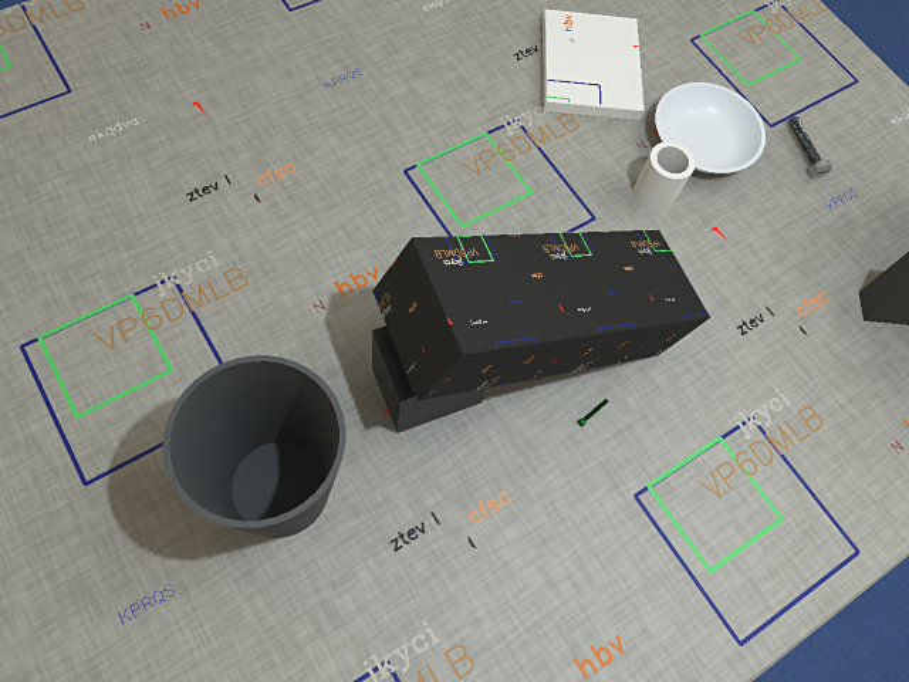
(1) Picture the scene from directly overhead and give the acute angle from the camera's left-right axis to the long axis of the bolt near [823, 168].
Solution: 74°
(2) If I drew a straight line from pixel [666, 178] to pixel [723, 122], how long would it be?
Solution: 11 centimetres
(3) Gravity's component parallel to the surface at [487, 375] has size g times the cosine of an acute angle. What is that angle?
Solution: 0°
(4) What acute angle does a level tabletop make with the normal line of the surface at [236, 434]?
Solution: 8°
